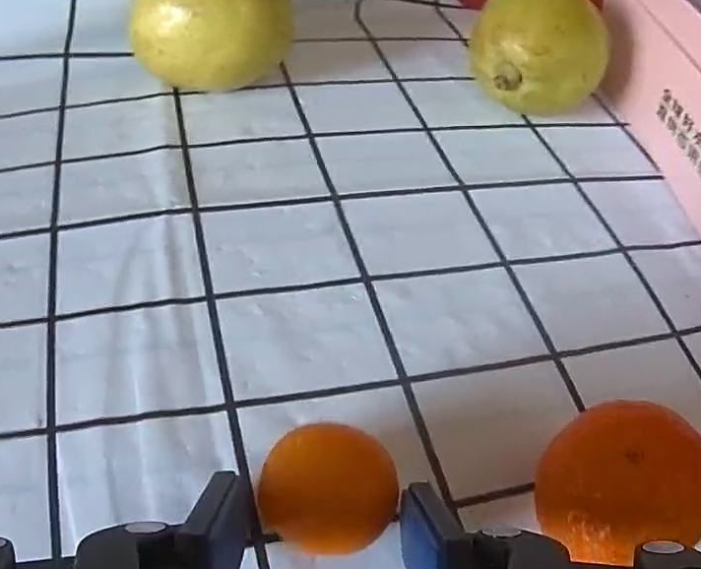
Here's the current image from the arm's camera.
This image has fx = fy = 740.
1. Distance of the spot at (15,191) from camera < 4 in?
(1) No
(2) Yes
(1)
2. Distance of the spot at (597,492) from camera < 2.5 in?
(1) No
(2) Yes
(1)
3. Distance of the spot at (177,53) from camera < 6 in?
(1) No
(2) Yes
(1)
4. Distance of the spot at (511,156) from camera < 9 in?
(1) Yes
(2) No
(2)
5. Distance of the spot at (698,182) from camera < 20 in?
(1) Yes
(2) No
(1)
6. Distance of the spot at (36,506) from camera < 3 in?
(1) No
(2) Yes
(1)
